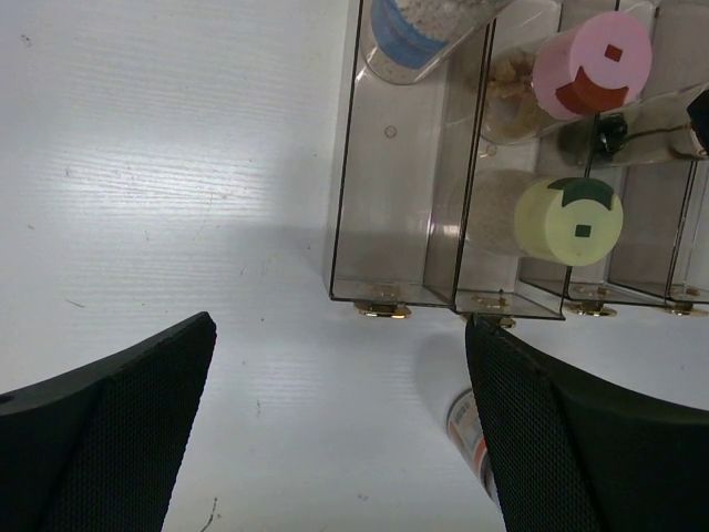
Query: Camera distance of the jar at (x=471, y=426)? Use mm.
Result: 323
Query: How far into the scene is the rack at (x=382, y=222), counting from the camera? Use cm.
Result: 32
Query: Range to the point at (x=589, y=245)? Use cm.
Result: 23
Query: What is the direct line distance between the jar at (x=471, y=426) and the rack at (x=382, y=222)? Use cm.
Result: 17
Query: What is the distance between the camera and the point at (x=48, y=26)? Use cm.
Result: 27
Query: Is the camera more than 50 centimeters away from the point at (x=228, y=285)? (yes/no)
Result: No
